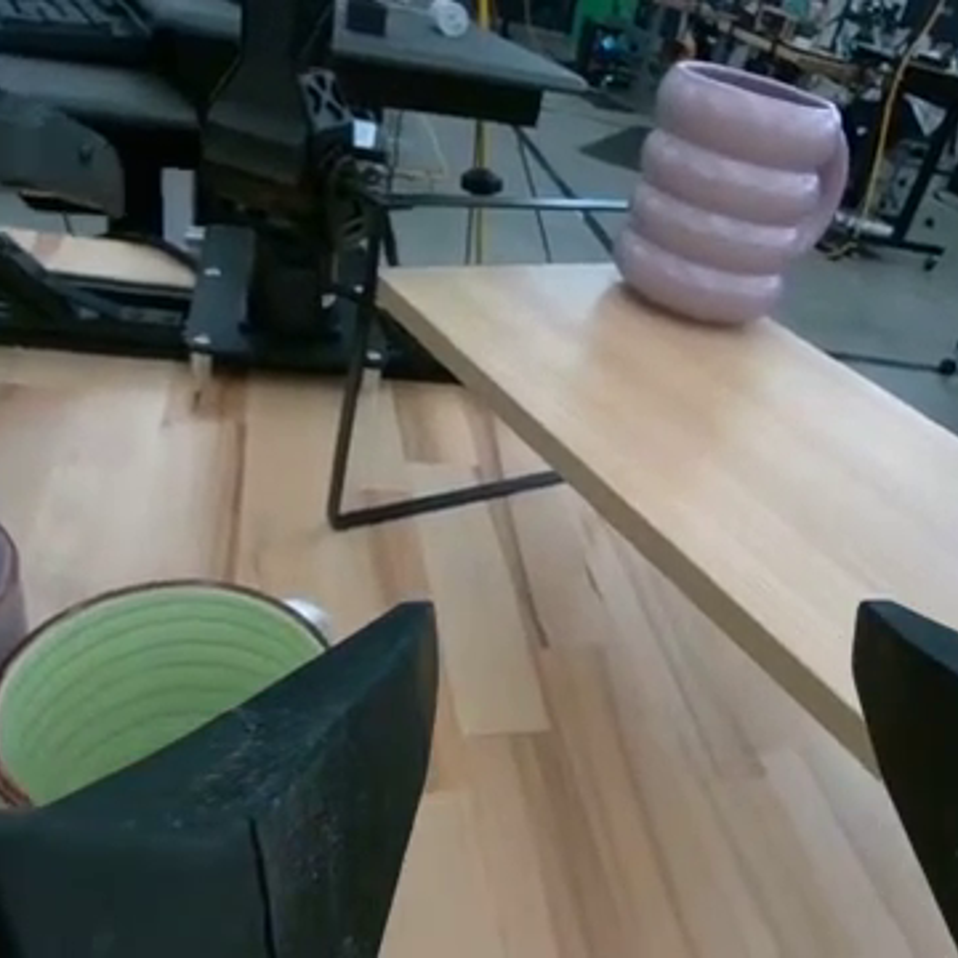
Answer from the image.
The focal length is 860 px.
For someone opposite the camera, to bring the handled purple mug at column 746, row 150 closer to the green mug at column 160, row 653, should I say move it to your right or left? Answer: right
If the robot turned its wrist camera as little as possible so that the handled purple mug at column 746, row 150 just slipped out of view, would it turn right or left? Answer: left
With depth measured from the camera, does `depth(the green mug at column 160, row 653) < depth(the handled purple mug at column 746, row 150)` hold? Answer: yes
